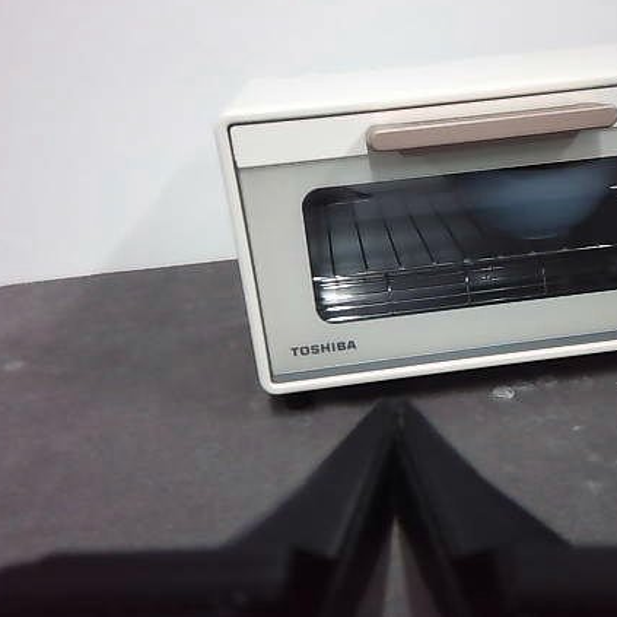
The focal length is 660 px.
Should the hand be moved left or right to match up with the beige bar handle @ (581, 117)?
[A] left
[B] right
B
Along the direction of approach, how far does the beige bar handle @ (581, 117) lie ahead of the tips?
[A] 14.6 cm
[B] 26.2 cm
B
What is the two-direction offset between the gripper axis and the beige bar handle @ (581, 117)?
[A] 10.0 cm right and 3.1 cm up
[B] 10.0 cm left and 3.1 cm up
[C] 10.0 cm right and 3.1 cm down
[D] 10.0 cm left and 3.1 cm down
A
